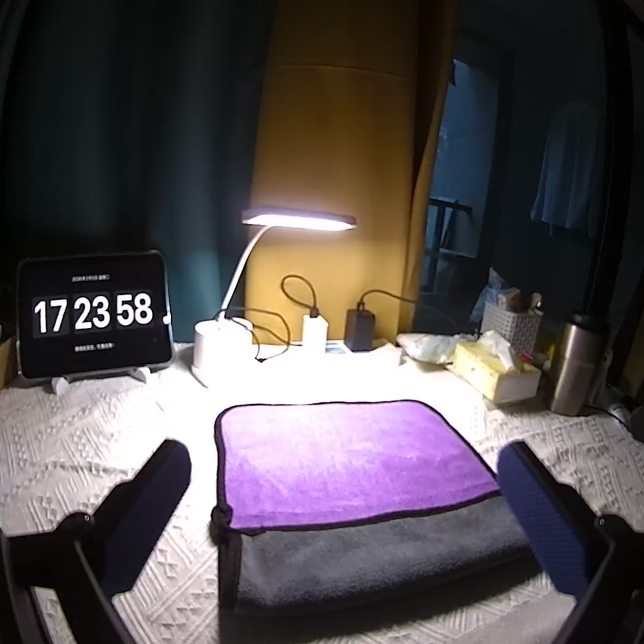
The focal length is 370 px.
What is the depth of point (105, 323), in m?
0.472
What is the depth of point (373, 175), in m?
0.554
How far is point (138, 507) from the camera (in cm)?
7.7
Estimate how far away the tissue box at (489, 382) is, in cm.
56.4
